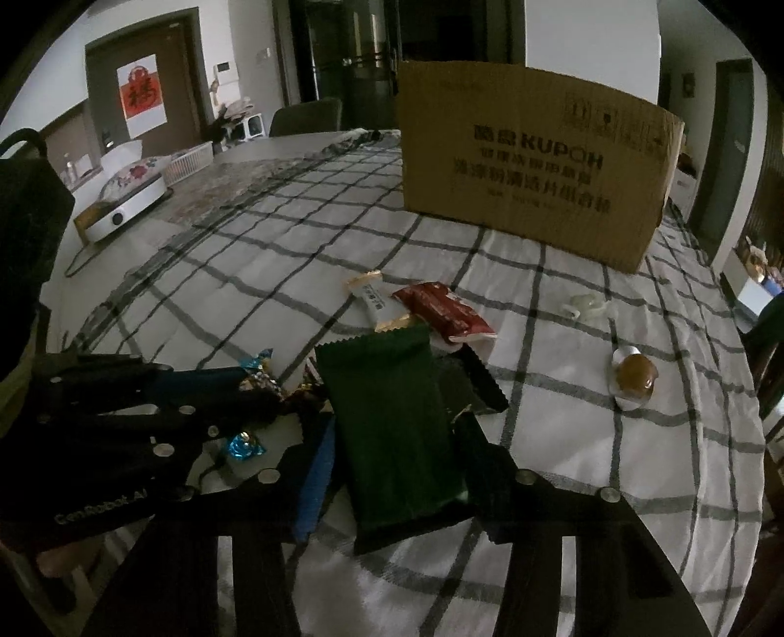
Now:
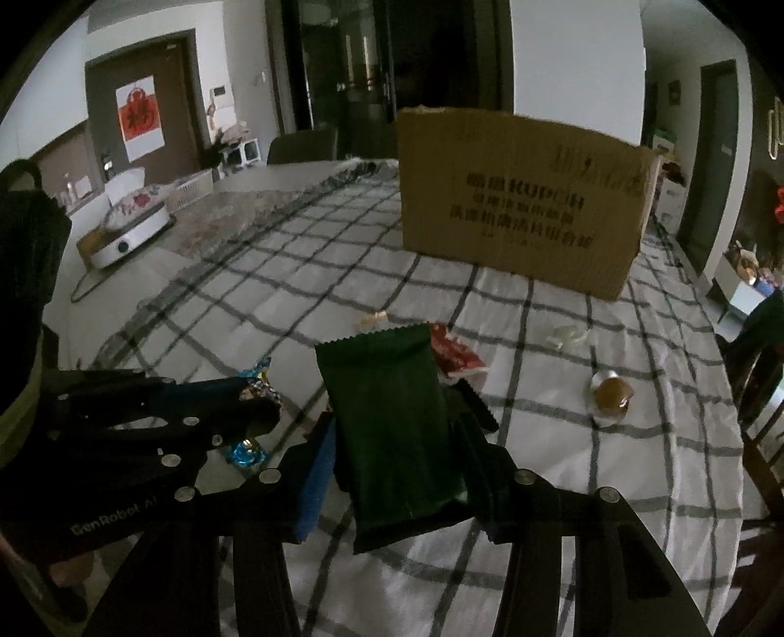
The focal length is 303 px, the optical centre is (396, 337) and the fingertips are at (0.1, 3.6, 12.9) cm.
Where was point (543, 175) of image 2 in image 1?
[557, 130]
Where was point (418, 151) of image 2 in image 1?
[419, 100]
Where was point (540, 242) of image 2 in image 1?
[554, 203]
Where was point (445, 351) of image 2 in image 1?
[446, 313]
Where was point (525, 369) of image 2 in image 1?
[538, 339]
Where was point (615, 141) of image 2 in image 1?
[634, 99]
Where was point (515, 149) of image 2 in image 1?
[526, 101]
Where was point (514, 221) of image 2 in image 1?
[525, 179]
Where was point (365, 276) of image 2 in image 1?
[360, 236]
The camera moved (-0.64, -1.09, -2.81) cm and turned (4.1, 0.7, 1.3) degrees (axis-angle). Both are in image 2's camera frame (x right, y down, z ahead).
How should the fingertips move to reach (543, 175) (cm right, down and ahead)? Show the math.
In image 1: (557, 130)
Lens distortion: too large to triangulate
Depth ≈ 19.5 cm
Right of the camera ≈ 11.6 cm
Down from the camera ≈ -12.9 cm
From the fingertips = (right, down, depth) − fingertips = (11.6, -12.9, 19.5) − (0.1, 3.6, 12.9) = (11.5, -16.5, 6.6) cm
Would the fingertips close on that exact spot? no
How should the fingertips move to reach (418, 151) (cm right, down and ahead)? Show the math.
In image 1: (419, 100)
Lens distortion: too large to triangulate
Depth ≈ 22.9 cm
Right of the camera ≈ 1.9 cm
Down from the camera ≈ -16.4 cm
From the fingertips = (right, down, depth) − fingertips = (1.9, -16.4, 22.9) − (0.1, 3.6, 12.9) = (1.8, -20.0, 10.0) cm
Would the fingertips close on that exact spot? no
